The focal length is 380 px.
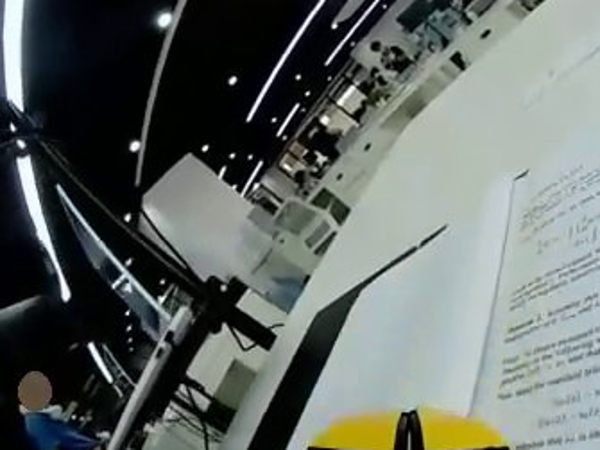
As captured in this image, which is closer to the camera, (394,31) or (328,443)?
(328,443)

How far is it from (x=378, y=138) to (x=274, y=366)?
224.2 cm

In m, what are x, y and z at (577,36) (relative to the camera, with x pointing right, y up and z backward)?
(0.297, 0.228, -0.308)

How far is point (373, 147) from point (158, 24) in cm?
221.1

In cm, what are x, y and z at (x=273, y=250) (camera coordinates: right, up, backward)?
(-28.9, -26.1, -402.4)

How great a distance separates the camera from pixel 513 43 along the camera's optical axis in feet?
1.981

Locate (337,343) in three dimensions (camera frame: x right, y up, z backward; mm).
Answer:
(31, -105, -325)

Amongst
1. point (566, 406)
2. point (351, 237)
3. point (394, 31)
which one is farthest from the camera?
point (394, 31)

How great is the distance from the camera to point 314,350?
0.373m

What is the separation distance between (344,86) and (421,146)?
5.116 m

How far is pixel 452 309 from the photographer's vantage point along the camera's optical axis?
0.610ft

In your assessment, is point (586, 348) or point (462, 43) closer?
point (586, 348)

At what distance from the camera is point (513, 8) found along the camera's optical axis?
167.6 cm

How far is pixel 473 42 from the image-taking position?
1.860m

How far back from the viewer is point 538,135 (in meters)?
0.242

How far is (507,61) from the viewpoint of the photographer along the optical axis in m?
0.519

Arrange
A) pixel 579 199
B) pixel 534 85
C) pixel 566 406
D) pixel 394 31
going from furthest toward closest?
pixel 394 31
pixel 534 85
pixel 579 199
pixel 566 406

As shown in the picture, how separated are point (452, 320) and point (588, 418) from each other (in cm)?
10.8

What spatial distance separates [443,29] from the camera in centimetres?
459.5

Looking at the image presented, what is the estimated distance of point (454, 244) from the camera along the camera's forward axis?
239mm

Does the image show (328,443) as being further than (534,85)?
No

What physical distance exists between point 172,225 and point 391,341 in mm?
4502

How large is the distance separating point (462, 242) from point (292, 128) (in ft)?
18.832
